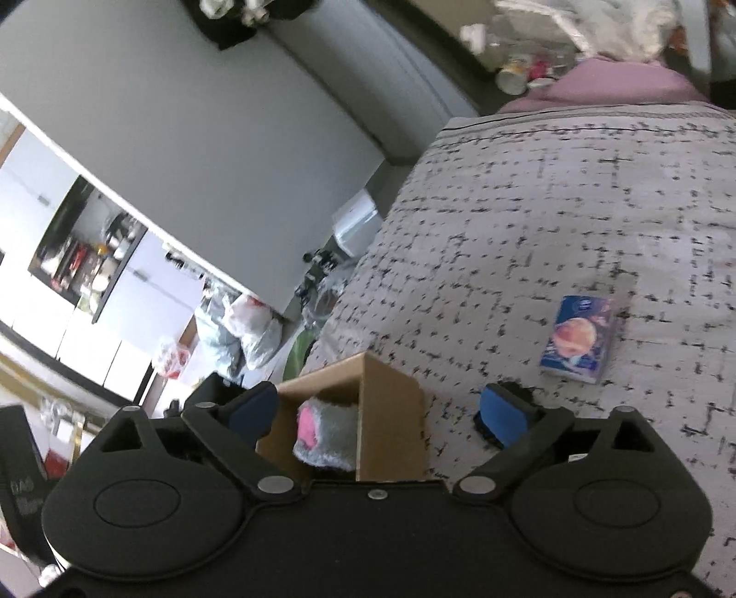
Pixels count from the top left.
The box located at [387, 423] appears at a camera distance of 0.274 meters.
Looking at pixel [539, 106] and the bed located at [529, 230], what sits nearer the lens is the bed located at [529, 230].
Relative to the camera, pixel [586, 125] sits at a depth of 0.350 meters.
